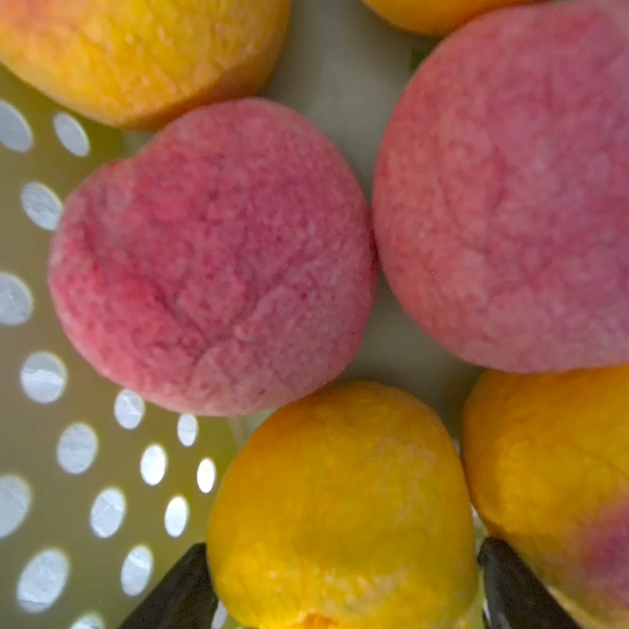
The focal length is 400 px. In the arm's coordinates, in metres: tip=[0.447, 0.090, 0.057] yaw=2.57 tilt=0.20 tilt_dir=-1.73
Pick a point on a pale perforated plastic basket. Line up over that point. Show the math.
Pale perforated plastic basket: pixel (17, 493)
Going straight down, the gripper lands at: (351, 564)
Error right in the picture ≈ -0.054 m
Error up in the picture ≈ 0.033 m
Picture right, in the arm's axes = (cos(yaw), sin(yaw)) = (cos(2.57), sin(2.57)) = (-0.841, 0.541)
Picture up, in the arm's axes = (-sin(yaw), cos(yaw)) = (-0.541, -0.841)
Move = error right × picture right + error up × picture up = -0.054 × (-0.841, 0.541) + 0.033 × (-0.541, -0.841) = (0.028, -0.057) m
Target = tip + move = (0.447, 0.090) + (0.028, -0.057) = (0.475, 0.033) m
Distance to move = √(0.028² + (-0.057)²) = 0.064 m
Lined up before the move (within 0.02 m)? 0.064 ≥ 0.02, so no
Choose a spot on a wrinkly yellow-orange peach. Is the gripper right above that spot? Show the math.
Wrinkly yellow-orange peach: pixel (132, 53)
Going straight down, the gripper lands at: (351, 564)
Error right in the picture ≈ -0.034 m
Error up in the picture ≈ 0.097 m
Picture right, in the arm's axes = (cos(yaw), sin(yaw)) = (cos(2.57), sin(2.57)) = (-0.841, 0.541)
Picture up, in the arm's axes = (-sin(yaw), cos(yaw)) = (-0.541, -0.841)
Move = error right × picture right + error up × picture up = -0.034 × (-0.841, 0.541) + 0.097 × (-0.541, -0.841) = (-0.024, -0.100) m
Target = tip + move = (0.447, 0.090) + (-0.024, -0.100) = (0.423, -0.010) m
Distance to move = √((-0.024)² + (-0.100)²) = 0.103 m
Lined up (within 0.02 m)? 0.103 ≥ 0.02, so no
